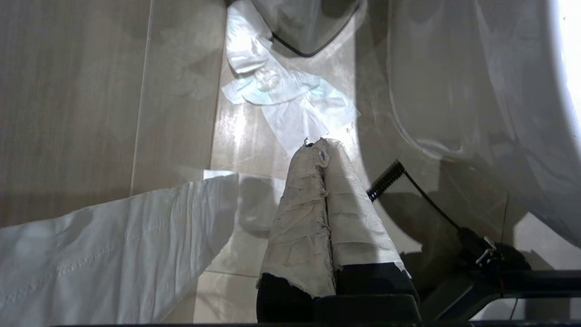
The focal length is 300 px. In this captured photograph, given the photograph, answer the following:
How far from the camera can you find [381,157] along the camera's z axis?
0.59 m

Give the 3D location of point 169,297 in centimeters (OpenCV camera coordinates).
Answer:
(-8.6, 9.2, 20.7)

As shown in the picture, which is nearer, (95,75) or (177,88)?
(95,75)

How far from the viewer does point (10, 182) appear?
180 mm

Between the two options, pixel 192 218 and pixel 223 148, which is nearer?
pixel 192 218

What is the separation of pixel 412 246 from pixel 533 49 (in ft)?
1.56

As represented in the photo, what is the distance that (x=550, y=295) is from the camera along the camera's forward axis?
13.51 inches

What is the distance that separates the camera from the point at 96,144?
0.25 metres

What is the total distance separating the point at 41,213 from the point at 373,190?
0.51 meters

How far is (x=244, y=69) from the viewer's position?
538mm

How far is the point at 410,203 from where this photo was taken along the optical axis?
59.3 centimetres

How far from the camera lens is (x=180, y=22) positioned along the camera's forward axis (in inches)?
14.63

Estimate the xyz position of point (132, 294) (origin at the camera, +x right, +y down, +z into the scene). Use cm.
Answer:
(-8.5, 6.7, 15.6)

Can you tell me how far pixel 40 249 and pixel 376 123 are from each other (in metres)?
0.56

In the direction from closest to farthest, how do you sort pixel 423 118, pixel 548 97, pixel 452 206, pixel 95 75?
pixel 548 97
pixel 95 75
pixel 423 118
pixel 452 206

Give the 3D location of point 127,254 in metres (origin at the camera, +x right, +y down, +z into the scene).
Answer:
(-0.083, 0.044, 0.148)

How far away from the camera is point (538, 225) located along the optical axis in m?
0.59

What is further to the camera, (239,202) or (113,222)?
(239,202)

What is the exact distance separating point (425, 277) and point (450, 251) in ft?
0.24

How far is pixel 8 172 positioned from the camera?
0.18 meters

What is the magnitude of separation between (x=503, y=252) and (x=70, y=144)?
0.54m

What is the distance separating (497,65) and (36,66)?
1.114 feet

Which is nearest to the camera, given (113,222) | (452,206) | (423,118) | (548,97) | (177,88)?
(113,222)
